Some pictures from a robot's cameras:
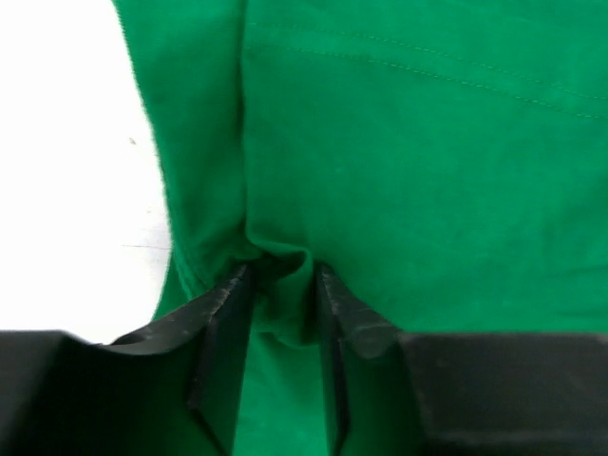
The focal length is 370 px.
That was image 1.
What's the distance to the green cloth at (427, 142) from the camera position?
That's 13.3 cm.
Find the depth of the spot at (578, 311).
Somewhere near 14.7 cm.
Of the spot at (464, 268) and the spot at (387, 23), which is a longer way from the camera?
The spot at (464, 268) is farther.
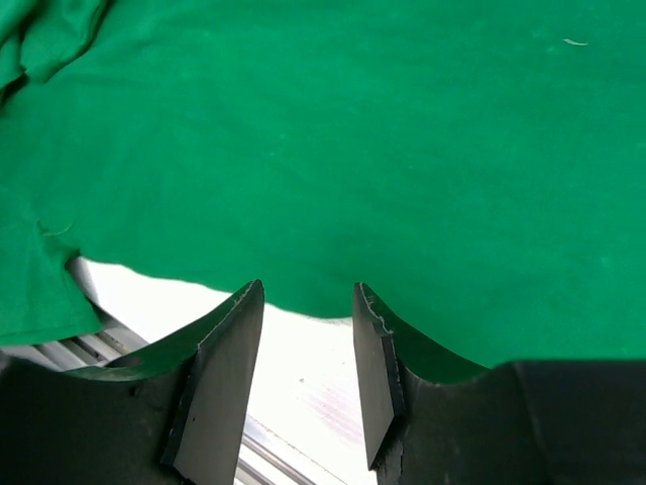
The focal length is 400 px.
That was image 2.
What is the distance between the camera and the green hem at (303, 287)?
I'd say 22.9 cm.
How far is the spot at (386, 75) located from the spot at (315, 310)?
Around 13.4 cm, point to point.
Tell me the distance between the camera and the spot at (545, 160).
The spot at (545, 160) sits about 18.5 cm away.
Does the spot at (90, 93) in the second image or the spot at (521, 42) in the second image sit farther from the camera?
Looks like the spot at (90, 93) in the second image.
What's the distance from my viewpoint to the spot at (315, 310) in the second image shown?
22.8 cm or so.
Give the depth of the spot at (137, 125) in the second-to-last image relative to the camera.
The spot at (137, 125) in the second-to-last image sits about 14.6 cm away.
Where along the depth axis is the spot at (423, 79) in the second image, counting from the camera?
The spot at (423, 79) in the second image sits about 20.0 cm away.
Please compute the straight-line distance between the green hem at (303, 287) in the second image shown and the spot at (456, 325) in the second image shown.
roughly 8.6 cm
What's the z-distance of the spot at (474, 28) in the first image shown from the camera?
I'd estimate 12.2 cm.
